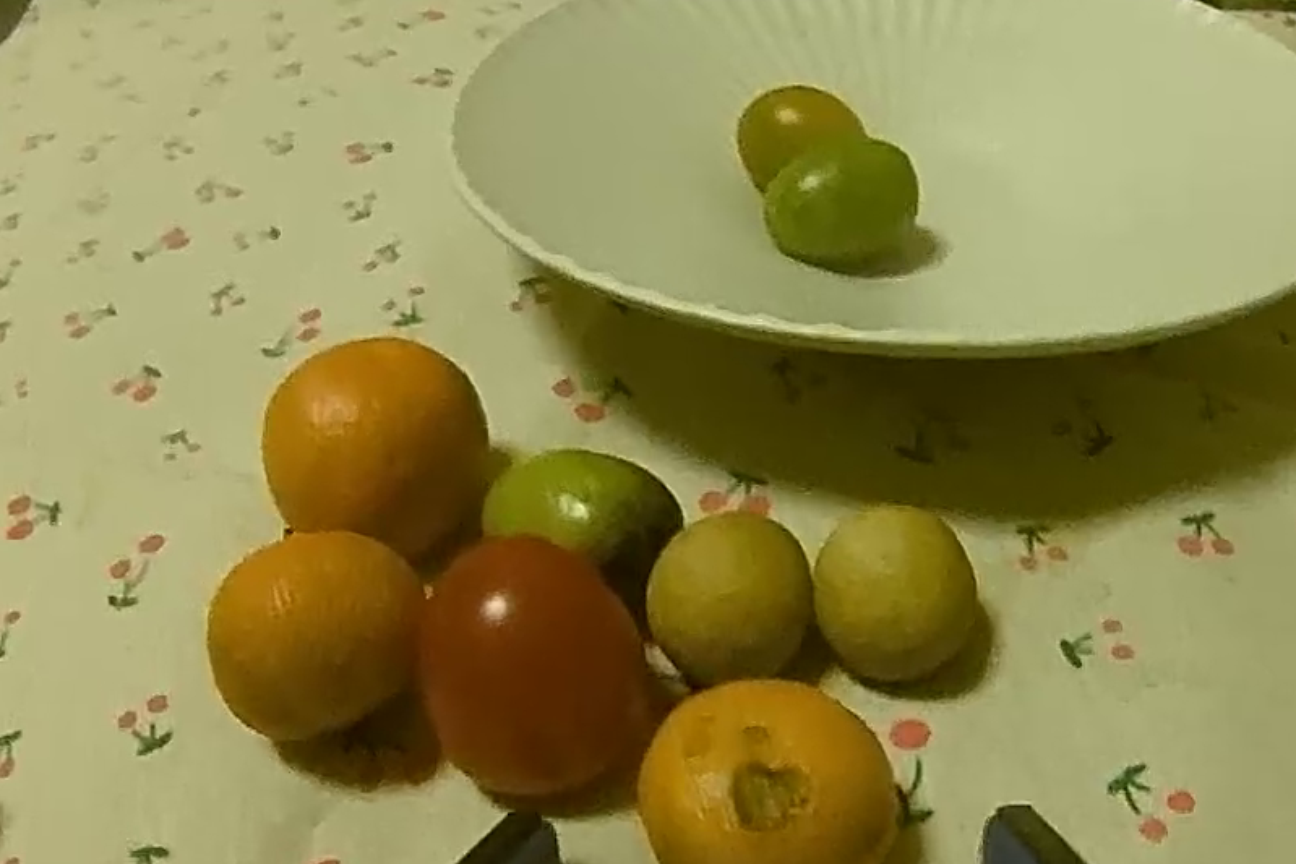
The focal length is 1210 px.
the green fruit at pixel [842, 203] how wide
I'd put it at 34 millimeters.
What's the camera's distance to the green fruit at pixel [842, 203]?
The depth is 256 millimeters.
Which is farther away in this picture, the yellow fruit at pixel [771, 811] or the white plate at pixel [1131, 167]?
The white plate, it's more distant.
